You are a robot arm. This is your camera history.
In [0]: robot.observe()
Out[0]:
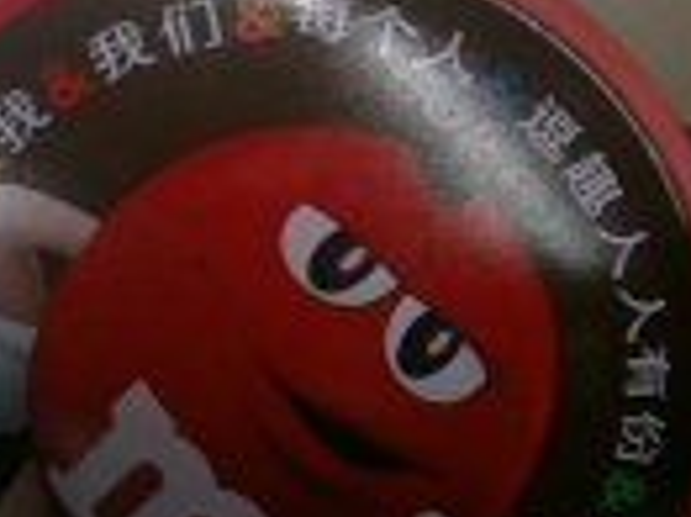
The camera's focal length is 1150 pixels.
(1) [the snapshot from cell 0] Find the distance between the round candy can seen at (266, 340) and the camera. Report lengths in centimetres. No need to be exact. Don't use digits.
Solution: seven centimetres
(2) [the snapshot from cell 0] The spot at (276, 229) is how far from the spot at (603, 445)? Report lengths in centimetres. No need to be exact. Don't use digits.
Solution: two centimetres
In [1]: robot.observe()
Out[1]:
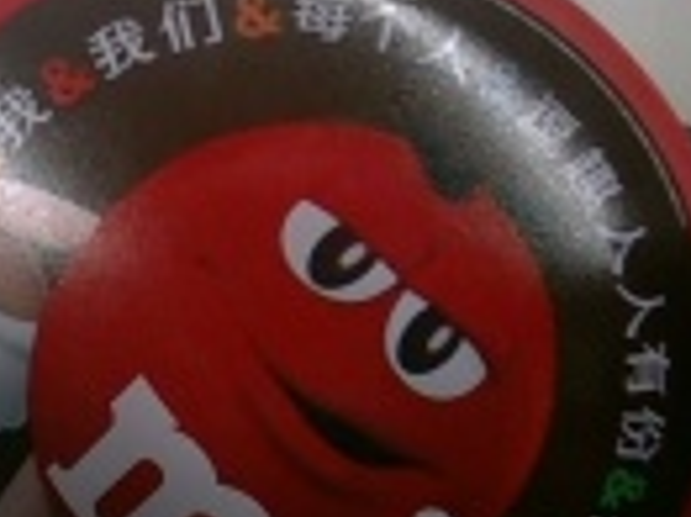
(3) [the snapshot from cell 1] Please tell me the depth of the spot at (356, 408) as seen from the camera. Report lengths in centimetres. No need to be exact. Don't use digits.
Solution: seven centimetres
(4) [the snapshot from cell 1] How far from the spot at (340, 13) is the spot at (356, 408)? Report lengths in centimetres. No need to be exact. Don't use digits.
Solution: two centimetres
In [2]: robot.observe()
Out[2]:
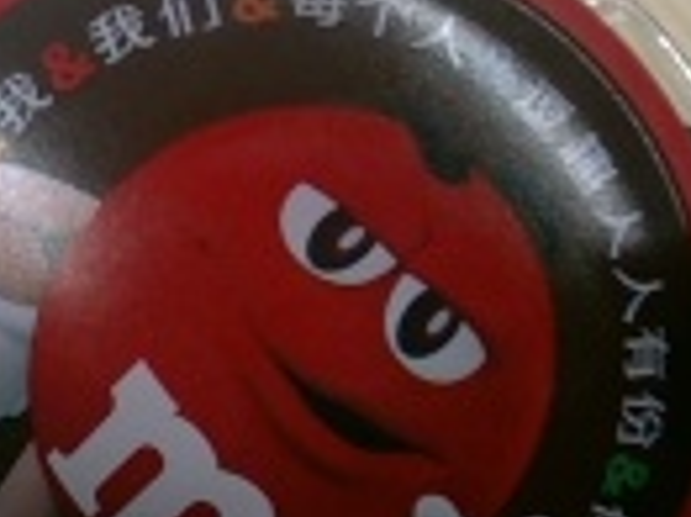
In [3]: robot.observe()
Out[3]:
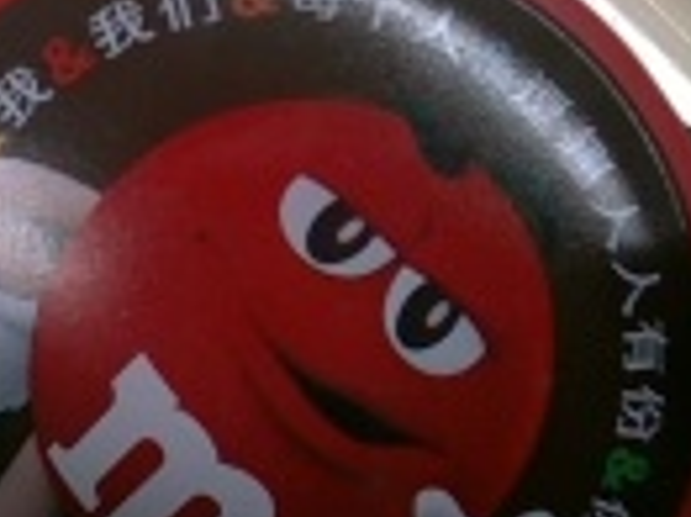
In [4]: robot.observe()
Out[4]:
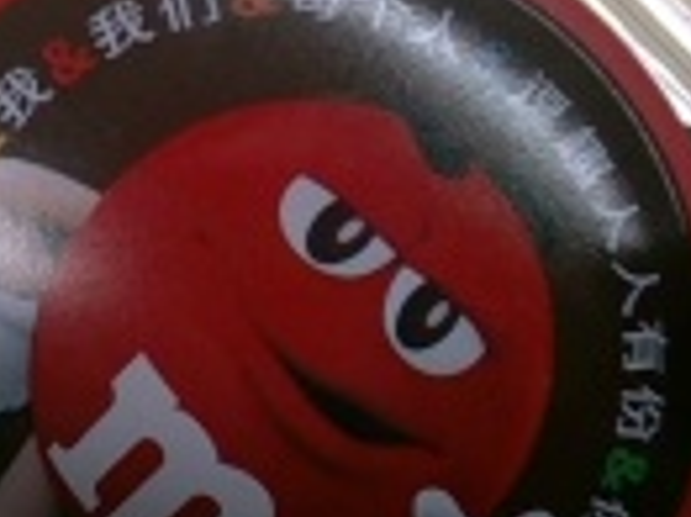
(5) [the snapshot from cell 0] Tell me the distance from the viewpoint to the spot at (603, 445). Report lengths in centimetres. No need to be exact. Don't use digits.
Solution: seven centimetres
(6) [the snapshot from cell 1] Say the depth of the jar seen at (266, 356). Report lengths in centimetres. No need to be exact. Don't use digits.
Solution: seven centimetres
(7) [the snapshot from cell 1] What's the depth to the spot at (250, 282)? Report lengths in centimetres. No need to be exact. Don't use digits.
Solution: seven centimetres
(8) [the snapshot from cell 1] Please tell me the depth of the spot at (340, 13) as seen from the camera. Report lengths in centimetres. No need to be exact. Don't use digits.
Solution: seven centimetres
